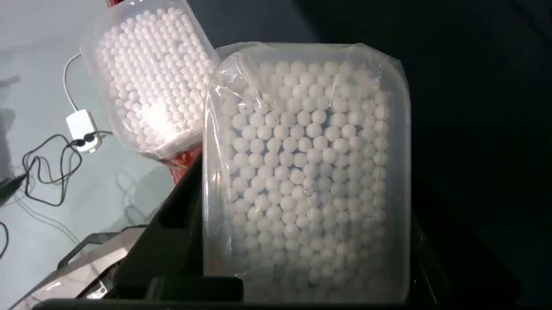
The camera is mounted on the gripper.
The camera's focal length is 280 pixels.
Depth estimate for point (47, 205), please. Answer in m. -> About 1.088 m.
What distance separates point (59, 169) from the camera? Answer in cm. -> Somewhere near 109.3 cm.
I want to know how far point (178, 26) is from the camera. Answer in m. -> The depth is 0.153 m.
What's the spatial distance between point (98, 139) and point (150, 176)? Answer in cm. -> I'd say 26.4 cm.
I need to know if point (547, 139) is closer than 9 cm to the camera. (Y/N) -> N
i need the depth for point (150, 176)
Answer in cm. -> 104.7 cm, roughly.
